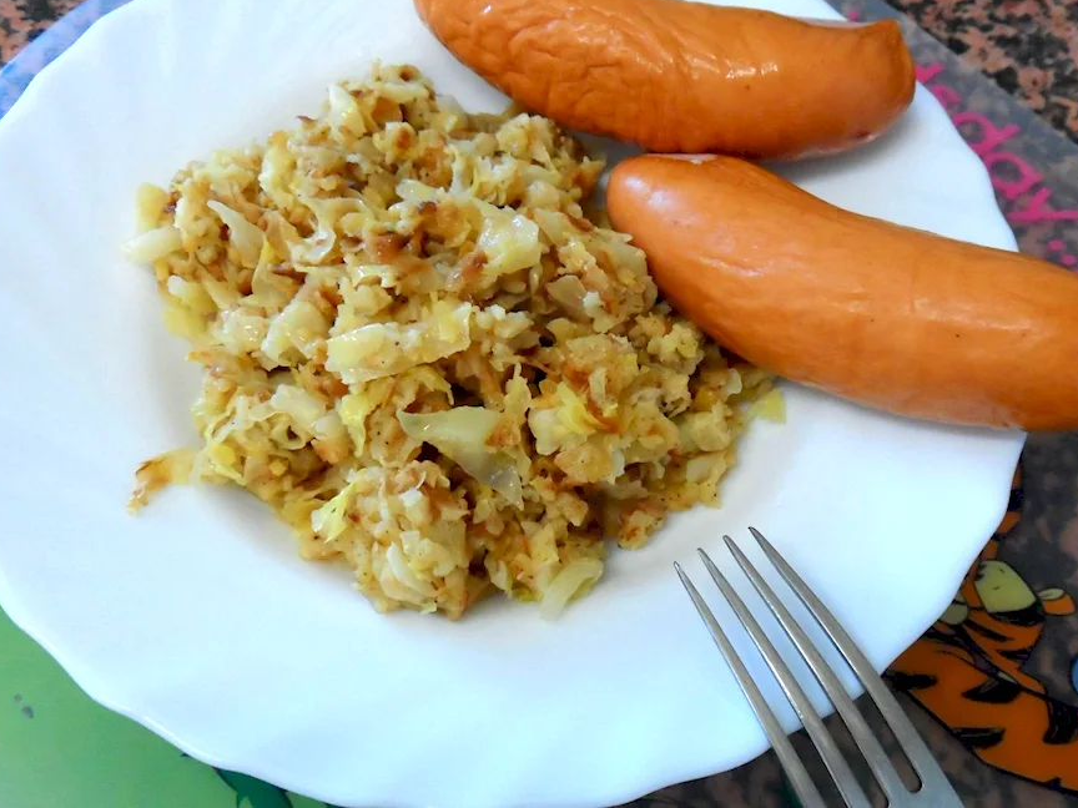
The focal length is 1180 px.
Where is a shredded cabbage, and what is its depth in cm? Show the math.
Location: (433, 349)
Edges: (149, 185), (713, 504)
Size in the image = sqrt((713 - 149)^2 + (504 - 185)^2) = 648 px
Real size: about 13.8 cm
Depth = focal length * real size / size in the image = 1180 * 13.8 / 648 = 25.1 cm
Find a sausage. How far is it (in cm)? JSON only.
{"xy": [887, 306], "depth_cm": 23.8}
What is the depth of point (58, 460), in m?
0.235
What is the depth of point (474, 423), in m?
0.240
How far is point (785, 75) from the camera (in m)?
0.261
